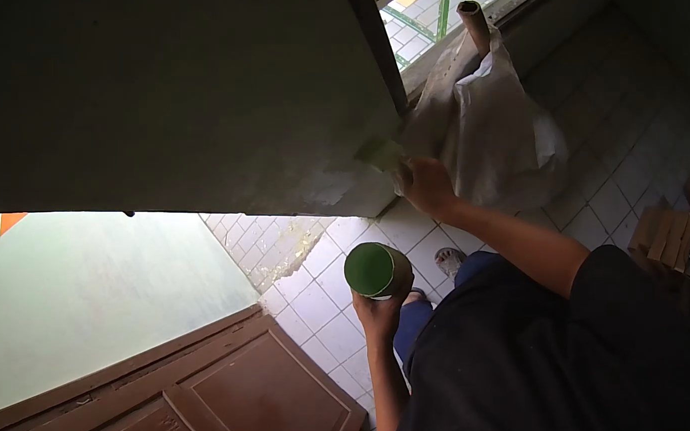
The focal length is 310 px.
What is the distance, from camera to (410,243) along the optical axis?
4.515ft

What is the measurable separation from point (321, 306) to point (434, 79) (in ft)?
4.037

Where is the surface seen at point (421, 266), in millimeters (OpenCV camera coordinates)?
(354, 233, 1386)

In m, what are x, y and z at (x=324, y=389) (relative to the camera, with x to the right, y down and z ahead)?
(-0.116, 0.880, 1.390)

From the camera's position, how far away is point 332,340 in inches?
60.14

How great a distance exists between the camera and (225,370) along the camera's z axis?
1102mm

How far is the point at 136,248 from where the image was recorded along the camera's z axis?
4.359 ft

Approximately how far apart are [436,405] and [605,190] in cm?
142.5

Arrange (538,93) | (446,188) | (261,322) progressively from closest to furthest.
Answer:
(446,188) < (538,93) < (261,322)

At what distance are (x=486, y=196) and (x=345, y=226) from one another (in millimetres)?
741

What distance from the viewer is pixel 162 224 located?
63.59 inches

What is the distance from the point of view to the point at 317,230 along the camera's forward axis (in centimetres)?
172.0

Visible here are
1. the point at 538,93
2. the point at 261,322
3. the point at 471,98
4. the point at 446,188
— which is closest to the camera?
the point at 446,188

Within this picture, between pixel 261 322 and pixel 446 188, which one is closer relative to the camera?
pixel 446 188

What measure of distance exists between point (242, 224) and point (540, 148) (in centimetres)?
171.3

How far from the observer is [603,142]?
1.066 m

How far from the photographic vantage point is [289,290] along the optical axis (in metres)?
1.605

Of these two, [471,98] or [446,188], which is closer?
[446,188]

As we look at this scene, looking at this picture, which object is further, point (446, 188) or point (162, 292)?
point (162, 292)

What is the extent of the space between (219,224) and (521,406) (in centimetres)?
206.1

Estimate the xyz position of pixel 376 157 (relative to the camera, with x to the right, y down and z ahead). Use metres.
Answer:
(0.060, -0.113, 0.589)

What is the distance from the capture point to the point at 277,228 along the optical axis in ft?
5.995

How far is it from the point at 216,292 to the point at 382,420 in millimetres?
1404
